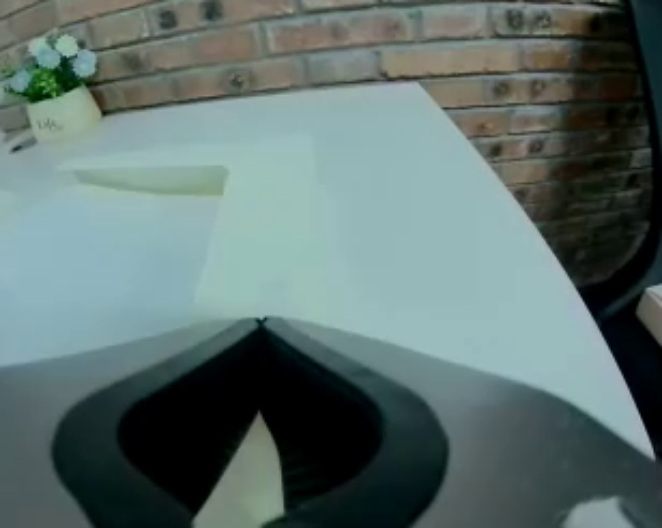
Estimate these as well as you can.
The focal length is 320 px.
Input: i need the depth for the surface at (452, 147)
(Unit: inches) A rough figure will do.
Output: 13 inches
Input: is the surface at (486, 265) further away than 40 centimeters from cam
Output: no
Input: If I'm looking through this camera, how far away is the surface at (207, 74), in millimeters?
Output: 432 millimeters
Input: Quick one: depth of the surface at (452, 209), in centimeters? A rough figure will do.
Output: 25 centimeters
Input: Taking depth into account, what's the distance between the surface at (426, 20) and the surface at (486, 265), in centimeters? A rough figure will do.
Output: 40 centimeters
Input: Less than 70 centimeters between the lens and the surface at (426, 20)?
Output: yes
